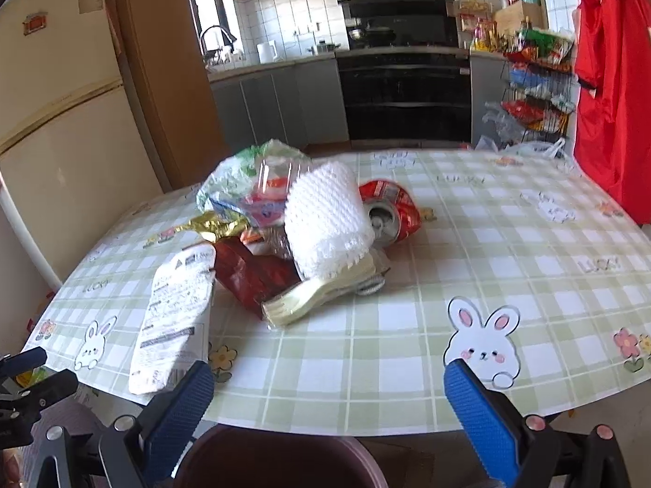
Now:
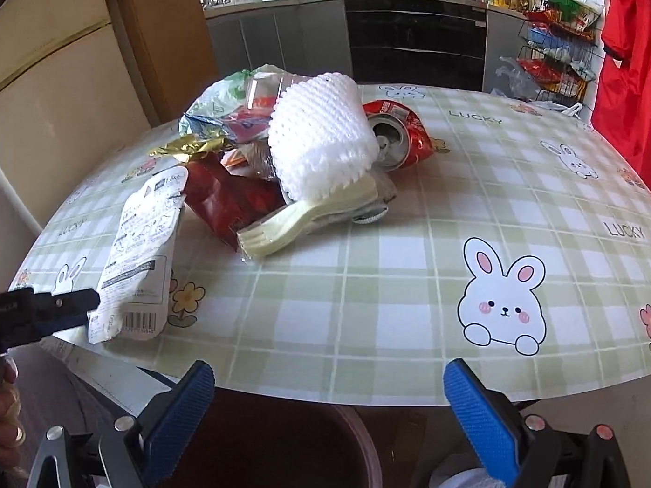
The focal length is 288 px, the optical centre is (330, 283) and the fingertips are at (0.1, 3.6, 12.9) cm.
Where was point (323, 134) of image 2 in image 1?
[330, 226]
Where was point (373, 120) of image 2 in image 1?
[368, 206]
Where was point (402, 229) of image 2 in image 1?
[397, 296]
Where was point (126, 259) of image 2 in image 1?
[164, 324]
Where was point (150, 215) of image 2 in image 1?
[183, 286]
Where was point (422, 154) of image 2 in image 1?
[412, 229]
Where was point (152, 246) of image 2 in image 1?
[189, 315]
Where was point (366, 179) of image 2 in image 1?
[366, 259]
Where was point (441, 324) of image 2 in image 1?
[430, 370]
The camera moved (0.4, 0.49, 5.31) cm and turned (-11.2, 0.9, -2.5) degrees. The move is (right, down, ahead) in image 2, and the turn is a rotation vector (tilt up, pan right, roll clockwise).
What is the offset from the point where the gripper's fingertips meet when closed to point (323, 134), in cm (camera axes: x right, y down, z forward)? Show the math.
Match in image 1: (330, 226)
Lens distortion: too large to triangulate
Depth by eye ≈ 17.1 cm
Right of the camera ≈ -0.5 cm
Down from the camera ≈ -9.8 cm
From the fingertips = (right, down, depth) − fingertips = (-0.5, -9.8, 17.1) − (0.1, 3.6, 12.9) = (-0.6, -13.4, 4.2) cm
If I closed now, would that point be between the fingertips? no
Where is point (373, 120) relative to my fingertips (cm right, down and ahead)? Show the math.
Match in image 1: (368, 206)
Lens distortion: too large to triangulate
Depth by eye ≈ 21.6 cm
Right of the camera ≈ 3.7 cm
Down from the camera ≈ -13.9 cm
From the fingertips = (right, down, depth) − fingertips = (3.7, -13.9, 21.6) − (0.1, 3.6, 12.9) = (3.6, -17.5, 8.7) cm
If I closed now, would that point be between the fingertips? no
